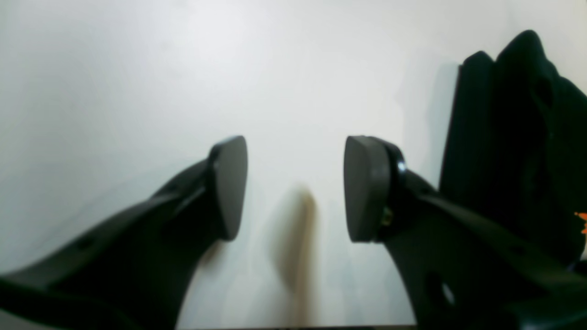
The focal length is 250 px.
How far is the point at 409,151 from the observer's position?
0.627 ft

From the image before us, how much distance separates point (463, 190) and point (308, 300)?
5.76 inches

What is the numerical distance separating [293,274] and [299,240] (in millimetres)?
21

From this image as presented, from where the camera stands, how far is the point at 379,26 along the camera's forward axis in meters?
0.179

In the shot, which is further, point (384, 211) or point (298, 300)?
point (298, 300)

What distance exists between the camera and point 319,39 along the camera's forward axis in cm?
15.9

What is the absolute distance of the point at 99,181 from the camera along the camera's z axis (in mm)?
114

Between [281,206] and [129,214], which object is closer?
[129,214]

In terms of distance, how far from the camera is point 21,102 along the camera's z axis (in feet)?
0.337

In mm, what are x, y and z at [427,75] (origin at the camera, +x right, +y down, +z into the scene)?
(103, -74, 199)

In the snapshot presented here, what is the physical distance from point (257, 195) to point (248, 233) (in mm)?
22

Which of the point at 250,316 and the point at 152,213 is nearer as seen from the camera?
the point at 152,213

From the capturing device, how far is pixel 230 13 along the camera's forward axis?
13.6cm

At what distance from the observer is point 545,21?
0.899 ft

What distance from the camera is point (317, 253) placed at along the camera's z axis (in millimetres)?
159

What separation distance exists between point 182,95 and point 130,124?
28 mm

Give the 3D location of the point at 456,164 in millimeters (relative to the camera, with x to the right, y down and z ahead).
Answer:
(128, -3, 201)
